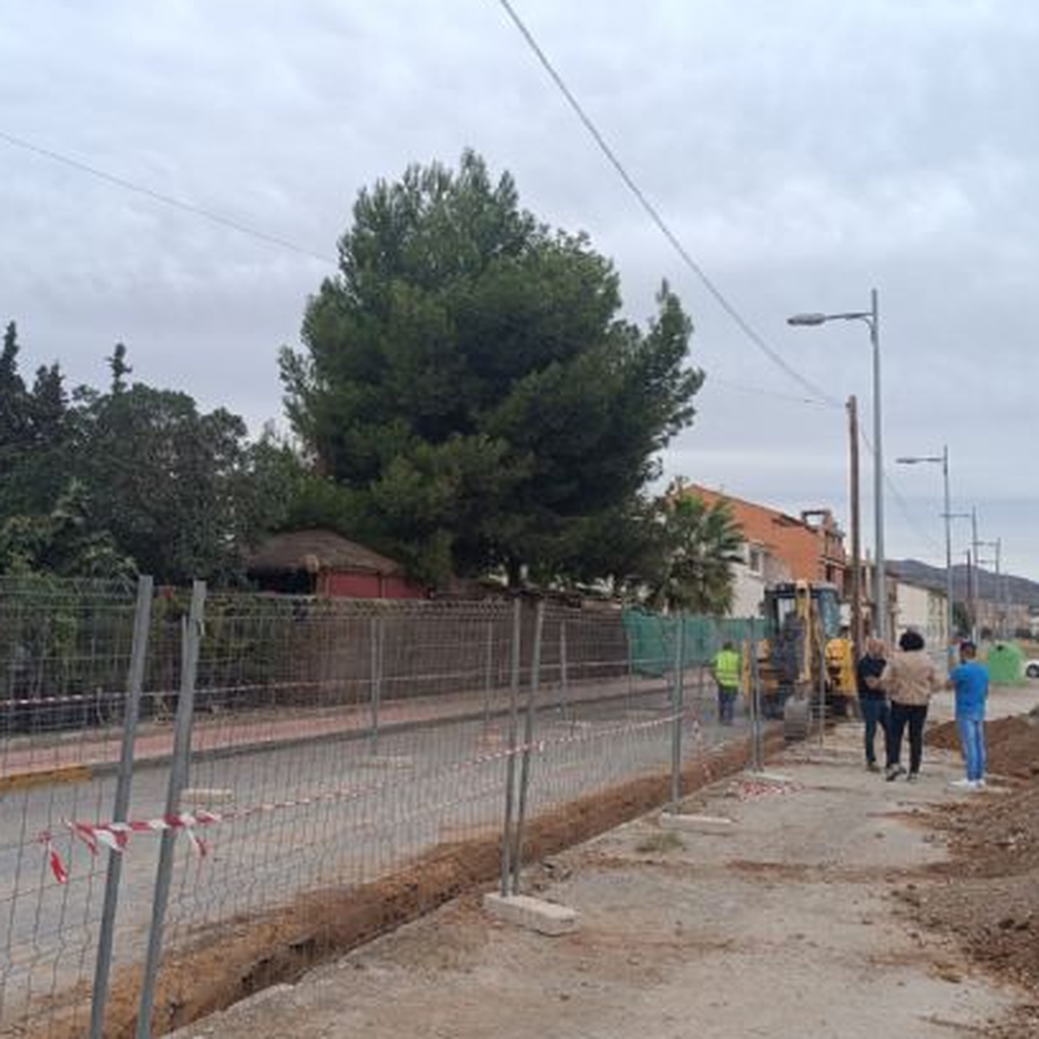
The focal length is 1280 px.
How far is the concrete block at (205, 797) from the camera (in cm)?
961.3
